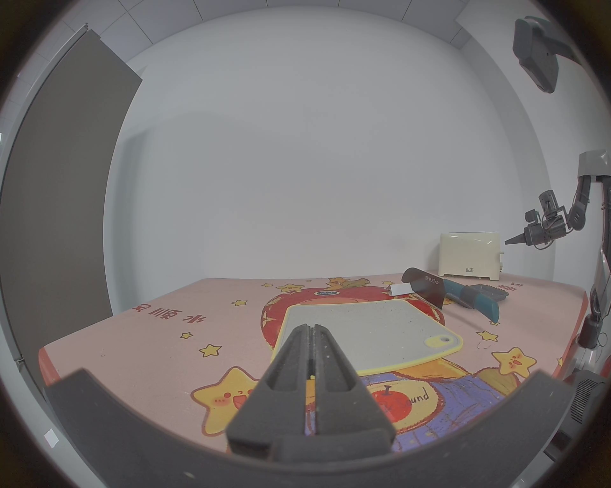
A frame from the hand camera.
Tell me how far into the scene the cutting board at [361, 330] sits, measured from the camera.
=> I'd say 22.9 cm.
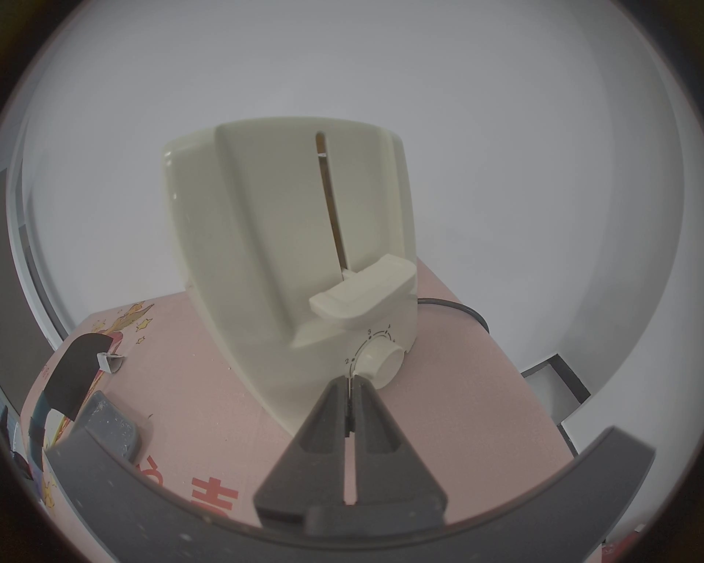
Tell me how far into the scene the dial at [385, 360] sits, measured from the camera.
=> I'd say 9.4 cm.
